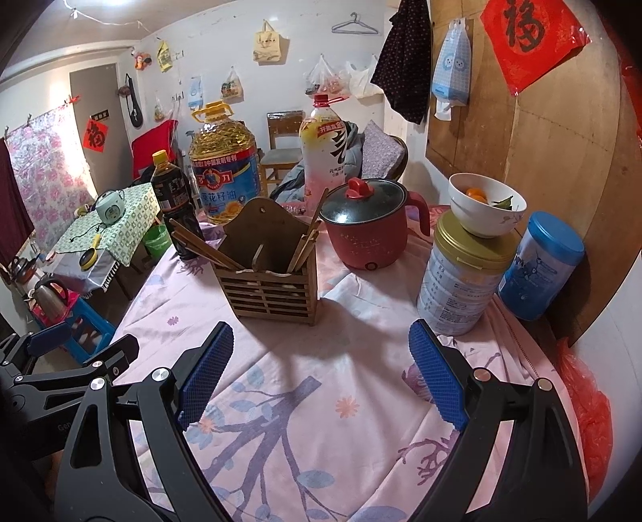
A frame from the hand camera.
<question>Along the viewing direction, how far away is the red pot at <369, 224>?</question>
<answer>Approximately 39.1cm</answer>
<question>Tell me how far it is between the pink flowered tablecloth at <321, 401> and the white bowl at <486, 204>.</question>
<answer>Approximately 32.7cm</answer>
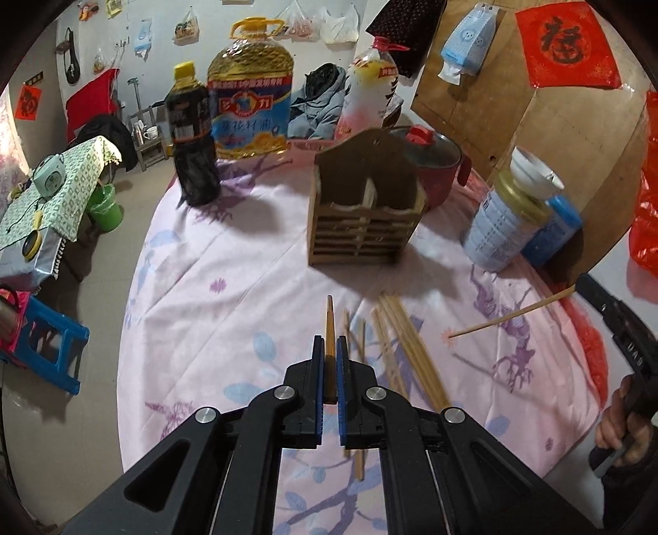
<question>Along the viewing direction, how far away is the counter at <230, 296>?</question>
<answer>Approximately 33.2cm</answer>
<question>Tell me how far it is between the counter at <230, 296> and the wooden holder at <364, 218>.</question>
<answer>Approximately 20.8cm</answer>
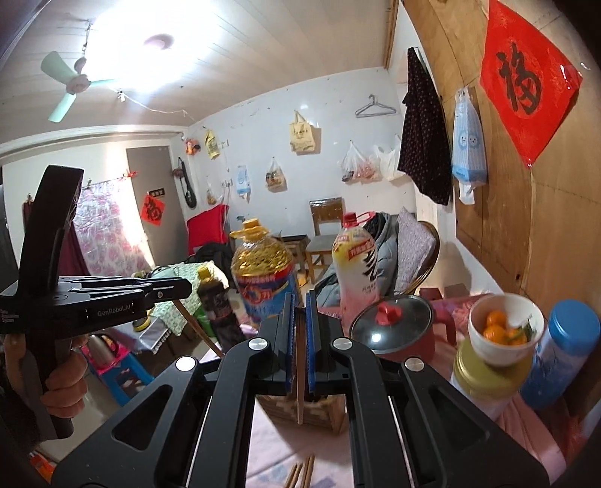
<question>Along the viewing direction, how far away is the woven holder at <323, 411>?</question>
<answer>Approximately 27.8cm</answer>
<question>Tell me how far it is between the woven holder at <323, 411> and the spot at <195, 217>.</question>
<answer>Approximately 303.7cm</answer>
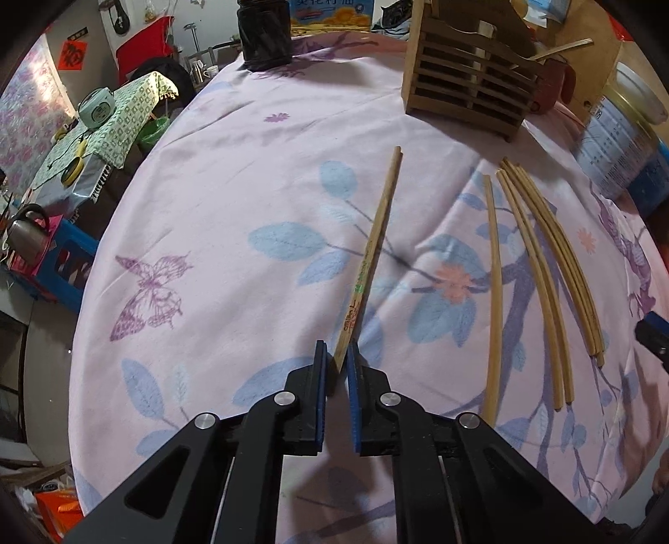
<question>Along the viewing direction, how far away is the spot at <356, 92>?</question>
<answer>Approximately 24.4cm</answer>
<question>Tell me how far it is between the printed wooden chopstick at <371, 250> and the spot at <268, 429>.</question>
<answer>Approximately 11.8cm</answer>
